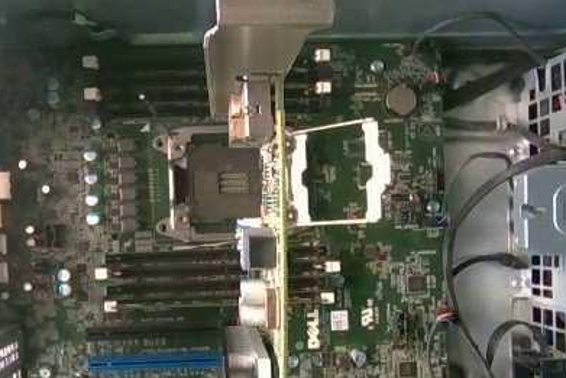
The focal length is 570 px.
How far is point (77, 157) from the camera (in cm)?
37.4
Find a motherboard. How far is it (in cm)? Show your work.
Pixel: (138, 197)
Opposite edges: (10, 263), (440, 263)
Span in pixels = 440 - 10 = 430 px
True span ≈ 28.5 cm
Depth = focal length · true span / span in pixels = 570 · 28.5 / 430 = 37.8 cm
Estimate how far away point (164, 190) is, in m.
0.376
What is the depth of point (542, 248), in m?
0.307
